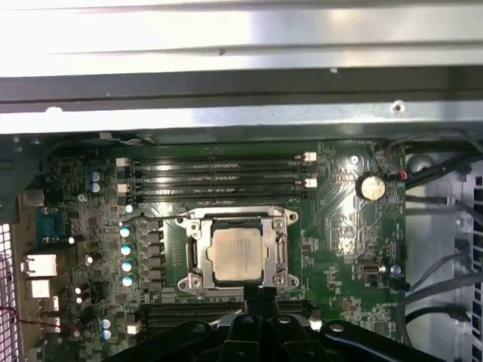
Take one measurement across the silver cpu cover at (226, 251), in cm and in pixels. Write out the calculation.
Physical size ≈ 8.2 cm
Endpoints: (187, 252), (287, 250)
Apparent size = √((287 − 187)² + (252 − 250)²) = 100 px
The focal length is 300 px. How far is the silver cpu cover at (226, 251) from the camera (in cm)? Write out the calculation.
Depth = focal length × physical size ÷ apparent size = 300 × 8.2 ÷ 100 = 24.6 cm
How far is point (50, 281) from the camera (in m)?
0.227
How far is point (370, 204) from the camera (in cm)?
25.1
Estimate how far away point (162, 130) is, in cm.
10.4
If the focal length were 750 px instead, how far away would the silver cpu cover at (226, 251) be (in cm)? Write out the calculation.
Depth = focal length × physical size ÷ apparent size = 750 × 8.2 ÷ 100 = 61.5 cm
